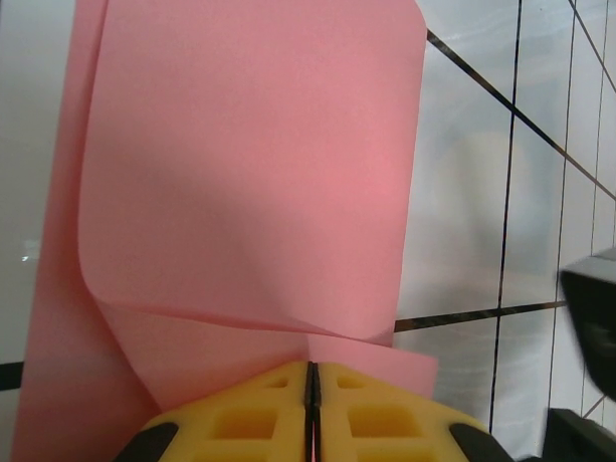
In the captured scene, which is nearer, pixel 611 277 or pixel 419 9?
pixel 611 277

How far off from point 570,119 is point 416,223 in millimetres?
211

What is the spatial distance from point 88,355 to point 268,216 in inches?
1.73

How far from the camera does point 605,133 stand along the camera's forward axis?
14.14 inches

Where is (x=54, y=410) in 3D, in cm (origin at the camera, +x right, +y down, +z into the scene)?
(-4.0, 2.8, 6.2)

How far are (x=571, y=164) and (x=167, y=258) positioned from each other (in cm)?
29.8

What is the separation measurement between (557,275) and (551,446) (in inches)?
6.01

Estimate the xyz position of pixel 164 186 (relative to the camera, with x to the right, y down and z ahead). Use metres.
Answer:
(-0.026, -0.008, 0.072)

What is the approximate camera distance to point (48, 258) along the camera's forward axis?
0.200 ft

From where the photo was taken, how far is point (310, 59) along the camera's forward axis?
9.9cm

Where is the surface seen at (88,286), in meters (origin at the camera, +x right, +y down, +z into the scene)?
(-0.036, 0.009, 0.064)

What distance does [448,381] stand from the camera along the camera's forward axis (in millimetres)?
157

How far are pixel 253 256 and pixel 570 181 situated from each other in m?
0.276

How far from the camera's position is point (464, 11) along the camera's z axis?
0.157 metres

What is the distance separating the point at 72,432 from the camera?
64 millimetres

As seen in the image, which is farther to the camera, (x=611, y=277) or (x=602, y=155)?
(x=602, y=155)

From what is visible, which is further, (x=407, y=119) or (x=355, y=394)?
(x=407, y=119)

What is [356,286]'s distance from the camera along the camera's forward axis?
11.2 centimetres

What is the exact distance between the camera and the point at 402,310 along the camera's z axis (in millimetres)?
132

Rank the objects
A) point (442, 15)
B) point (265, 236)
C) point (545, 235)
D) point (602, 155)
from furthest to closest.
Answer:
point (602, 155) → point (545, 235) → point (442, 15) → point (265, 236)

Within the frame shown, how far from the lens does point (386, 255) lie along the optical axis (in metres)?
0.123

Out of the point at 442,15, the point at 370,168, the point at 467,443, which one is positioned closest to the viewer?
the point at 467,443

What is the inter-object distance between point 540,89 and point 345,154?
0.587 ft
